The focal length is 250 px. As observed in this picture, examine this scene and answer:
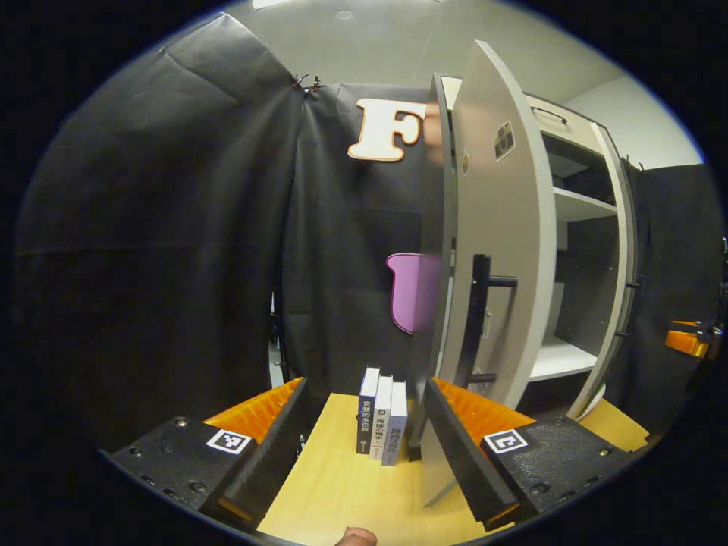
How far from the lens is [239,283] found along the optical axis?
0.488m

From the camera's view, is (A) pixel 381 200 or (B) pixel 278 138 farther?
(A) pixel 381 200

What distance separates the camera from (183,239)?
1.049 feet

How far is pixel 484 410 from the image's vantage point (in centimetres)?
9.0

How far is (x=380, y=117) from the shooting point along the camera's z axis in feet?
2.163

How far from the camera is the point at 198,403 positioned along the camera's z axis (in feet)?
1.077

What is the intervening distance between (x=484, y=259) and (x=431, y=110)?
0.501 meters

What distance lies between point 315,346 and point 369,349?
0.179m

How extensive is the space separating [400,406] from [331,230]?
574mm

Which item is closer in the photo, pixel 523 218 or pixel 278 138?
pixel 523 218

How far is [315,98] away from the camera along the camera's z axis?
0.677 metres

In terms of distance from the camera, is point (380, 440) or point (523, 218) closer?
point (523, 218)

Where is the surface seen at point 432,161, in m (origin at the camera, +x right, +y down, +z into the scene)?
(0.147, -0.273, 0.459)

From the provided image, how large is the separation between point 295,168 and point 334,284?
1.413 ft

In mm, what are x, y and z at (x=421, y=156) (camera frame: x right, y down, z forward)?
(181, -423, 677)

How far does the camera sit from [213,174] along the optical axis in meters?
0.359

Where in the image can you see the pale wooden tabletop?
(346, 485)

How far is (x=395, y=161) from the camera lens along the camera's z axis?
681 millimetres
